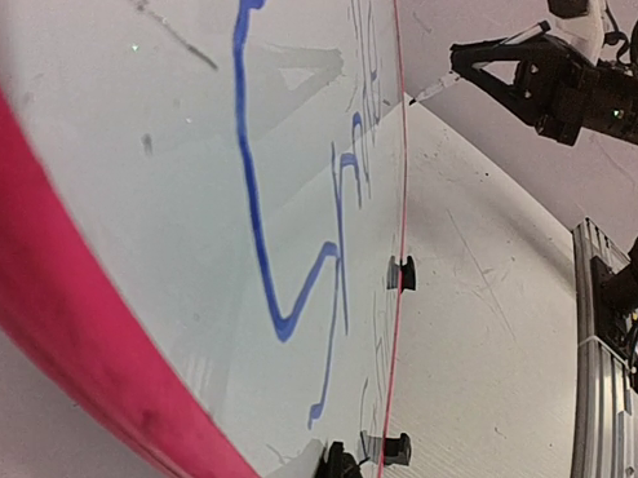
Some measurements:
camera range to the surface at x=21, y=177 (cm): 4
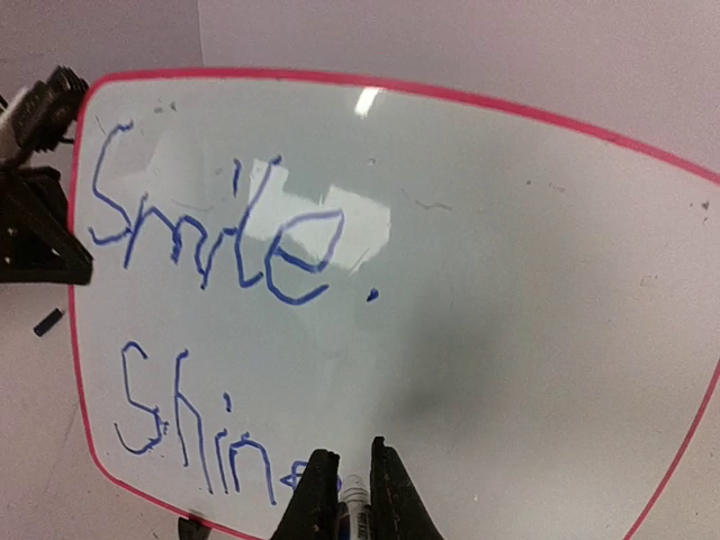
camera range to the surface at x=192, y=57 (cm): 65
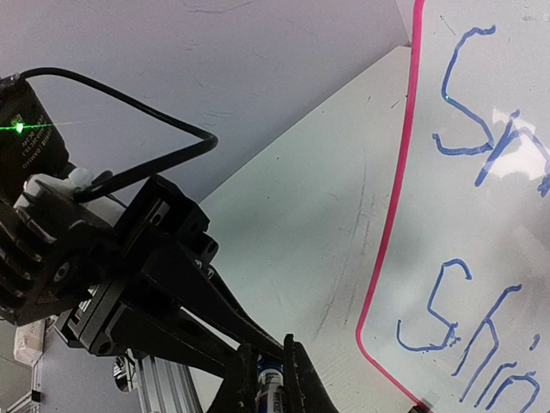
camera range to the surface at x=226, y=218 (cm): 53
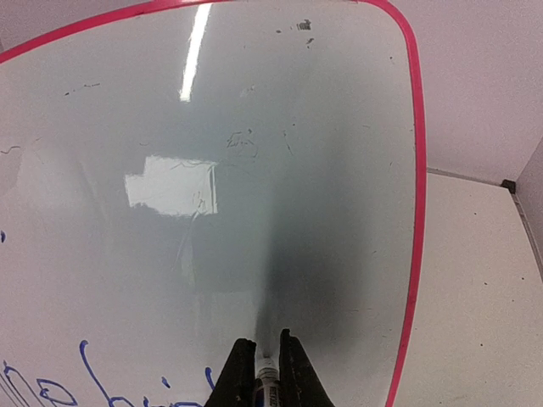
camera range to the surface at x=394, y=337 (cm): 14
